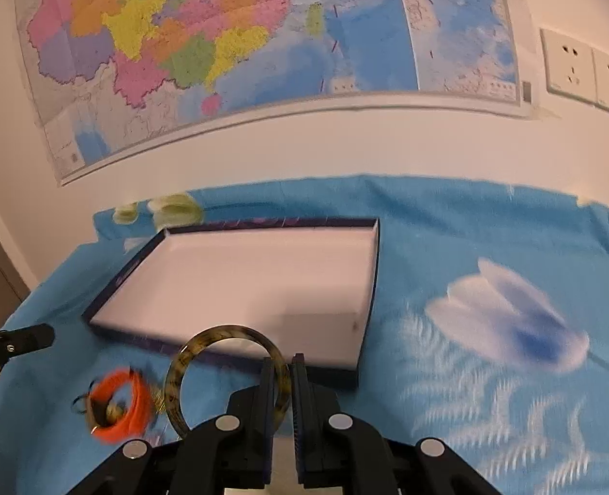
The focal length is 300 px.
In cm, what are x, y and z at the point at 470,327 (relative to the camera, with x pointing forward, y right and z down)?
(20.6, 13.4, 5.8)

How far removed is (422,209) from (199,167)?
1.106ft

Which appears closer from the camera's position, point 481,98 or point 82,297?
point 481,98

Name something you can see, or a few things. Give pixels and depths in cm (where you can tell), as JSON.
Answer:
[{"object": "orange watch band", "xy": [124, 408]}, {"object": "brown tortoiseshell bangle", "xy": [191, 350]}, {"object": "white floor", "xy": [356, 297], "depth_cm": 26.0}, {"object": "map", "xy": [230, 45], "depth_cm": 32.3}]

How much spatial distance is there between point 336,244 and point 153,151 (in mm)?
357

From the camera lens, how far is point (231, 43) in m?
0.32

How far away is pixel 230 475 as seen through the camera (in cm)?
5.6

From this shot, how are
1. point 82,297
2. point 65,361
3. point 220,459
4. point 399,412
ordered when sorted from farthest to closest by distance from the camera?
1. point 82,297
2. point 65,361
3. point 399,412
4. point 220,459

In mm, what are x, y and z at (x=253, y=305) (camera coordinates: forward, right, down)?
(271, -47, 54)

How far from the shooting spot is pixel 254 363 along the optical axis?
19.2cm

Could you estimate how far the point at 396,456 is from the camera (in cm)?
6.6

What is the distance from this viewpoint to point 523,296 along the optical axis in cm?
21.8

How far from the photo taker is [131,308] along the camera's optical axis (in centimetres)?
30.0

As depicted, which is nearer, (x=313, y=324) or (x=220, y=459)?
(x=220, y=459)

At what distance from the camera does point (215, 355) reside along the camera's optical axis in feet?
0.67

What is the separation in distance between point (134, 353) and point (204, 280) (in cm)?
11.3

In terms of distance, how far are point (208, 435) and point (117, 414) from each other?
0.19 metres

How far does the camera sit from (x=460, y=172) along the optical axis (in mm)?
343
